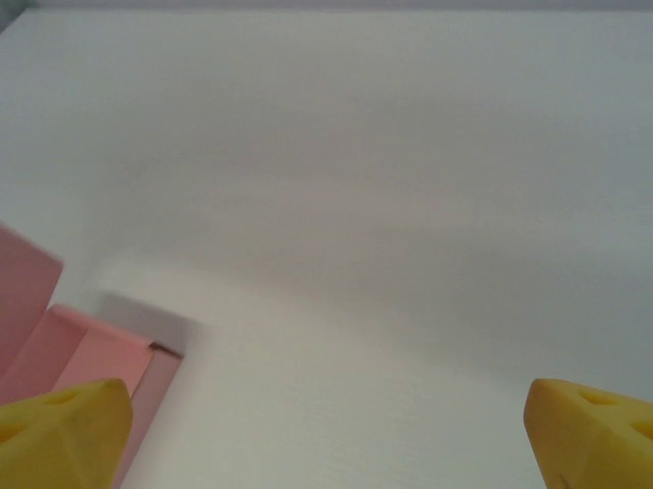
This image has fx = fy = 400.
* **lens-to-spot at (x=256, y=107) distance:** 42.4cm.
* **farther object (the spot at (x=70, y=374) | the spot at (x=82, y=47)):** The spot at (x=82, y=47).
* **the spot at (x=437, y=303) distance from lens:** 28.1cm.
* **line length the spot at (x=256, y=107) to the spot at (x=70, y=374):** 30.2cm.
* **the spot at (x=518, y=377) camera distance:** 24.6cm.
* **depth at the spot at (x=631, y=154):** 30.0cm.
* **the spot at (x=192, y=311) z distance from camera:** 32.3cm.
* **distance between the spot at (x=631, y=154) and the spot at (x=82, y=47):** 68.7cm.
